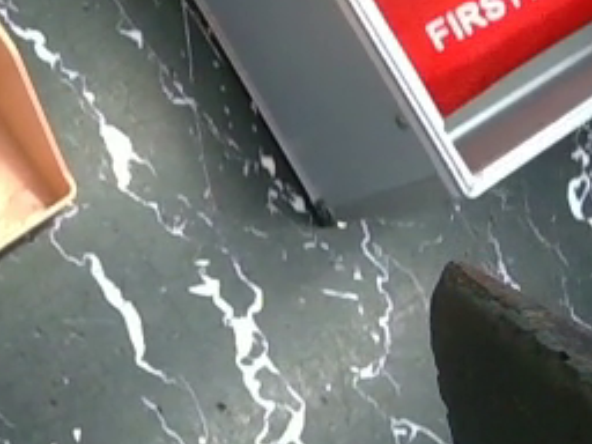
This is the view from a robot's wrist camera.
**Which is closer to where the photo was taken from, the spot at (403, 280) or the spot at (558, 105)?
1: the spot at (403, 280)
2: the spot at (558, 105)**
2: the spot at (558, 105)

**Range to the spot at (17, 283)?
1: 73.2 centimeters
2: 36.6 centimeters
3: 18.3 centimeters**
2: 36.6 centimeters

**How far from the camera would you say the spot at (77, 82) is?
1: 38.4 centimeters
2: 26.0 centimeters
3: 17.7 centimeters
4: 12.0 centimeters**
1: 38.4 centimeters

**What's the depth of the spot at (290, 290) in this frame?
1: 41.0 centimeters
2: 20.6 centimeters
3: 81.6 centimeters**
1: 41.0 centimeters

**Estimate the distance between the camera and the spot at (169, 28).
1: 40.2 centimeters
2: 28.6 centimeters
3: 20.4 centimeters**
1: 40.2 centimeters

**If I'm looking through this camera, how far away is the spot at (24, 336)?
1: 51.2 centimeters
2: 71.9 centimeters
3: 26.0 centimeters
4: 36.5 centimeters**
4: 36.5 centimeters

